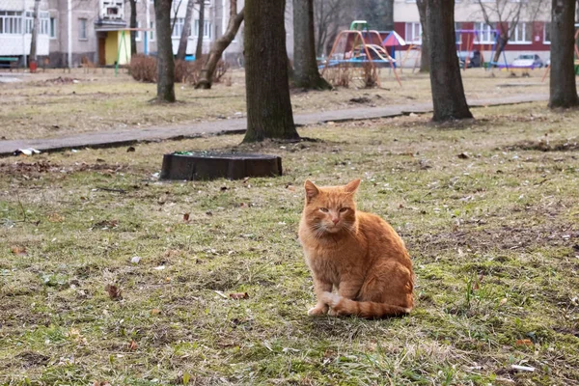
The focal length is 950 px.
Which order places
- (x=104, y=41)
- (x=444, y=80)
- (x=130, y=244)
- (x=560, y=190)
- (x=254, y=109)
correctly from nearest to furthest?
(x=130, y=244), (x=560, y=190), (x=254, y=109), (x=444, y=80), (x=104, y=41)

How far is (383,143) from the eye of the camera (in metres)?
15.0

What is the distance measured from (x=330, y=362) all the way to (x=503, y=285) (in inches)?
68.8

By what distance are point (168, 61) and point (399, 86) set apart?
530 inches

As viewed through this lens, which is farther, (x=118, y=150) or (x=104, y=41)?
(x=104, y=41)

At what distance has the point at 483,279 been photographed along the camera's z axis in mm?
5820

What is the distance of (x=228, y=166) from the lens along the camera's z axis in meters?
10.7

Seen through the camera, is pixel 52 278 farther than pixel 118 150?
No

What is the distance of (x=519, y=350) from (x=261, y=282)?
1.85 meters

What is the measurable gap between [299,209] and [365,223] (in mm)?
3499

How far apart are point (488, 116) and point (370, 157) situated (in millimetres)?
7784

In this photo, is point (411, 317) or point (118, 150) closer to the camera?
point (411, 317)

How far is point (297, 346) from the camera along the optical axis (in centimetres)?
457

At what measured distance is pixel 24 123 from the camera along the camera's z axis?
17.4 meters

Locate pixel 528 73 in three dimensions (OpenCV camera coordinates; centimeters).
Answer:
(1217, -607, 4816)

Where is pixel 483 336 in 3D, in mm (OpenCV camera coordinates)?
(969, 714, 4711)

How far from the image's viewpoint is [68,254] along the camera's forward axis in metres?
6.81

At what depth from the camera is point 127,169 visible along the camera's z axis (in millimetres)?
11859

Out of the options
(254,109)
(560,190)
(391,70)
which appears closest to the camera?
(560,190)

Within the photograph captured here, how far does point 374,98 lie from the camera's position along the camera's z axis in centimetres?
2555

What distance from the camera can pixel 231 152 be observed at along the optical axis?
11.6 m

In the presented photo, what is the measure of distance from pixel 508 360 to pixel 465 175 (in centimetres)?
628

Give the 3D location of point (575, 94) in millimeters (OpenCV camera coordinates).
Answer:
(6247, -2160, 20641)
